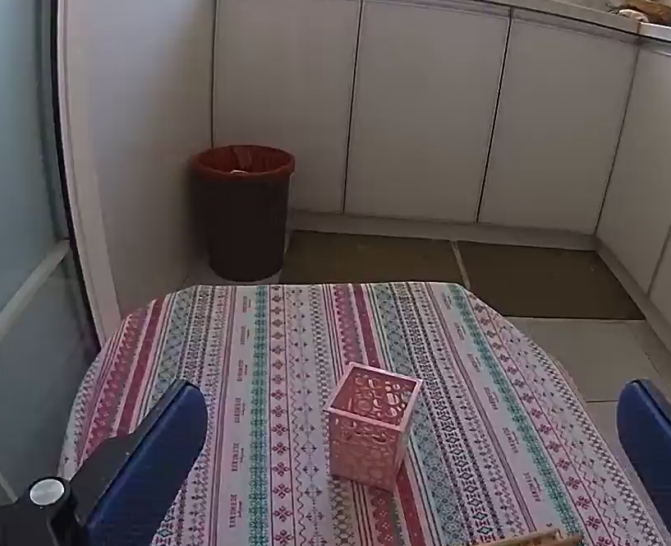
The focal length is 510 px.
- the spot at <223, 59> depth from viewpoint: 128.4 cm
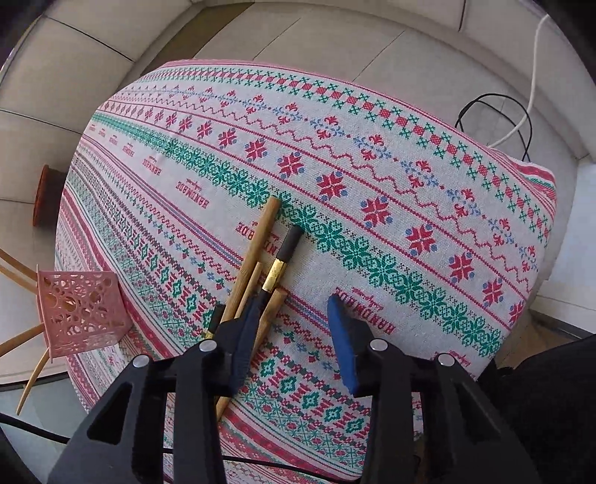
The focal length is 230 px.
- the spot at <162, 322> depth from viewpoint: 16.2 cm
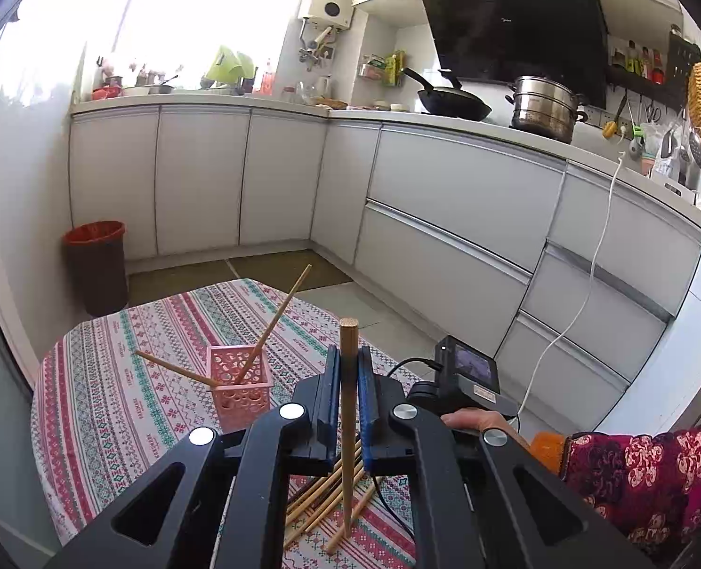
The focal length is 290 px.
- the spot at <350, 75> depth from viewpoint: 145.4 cm
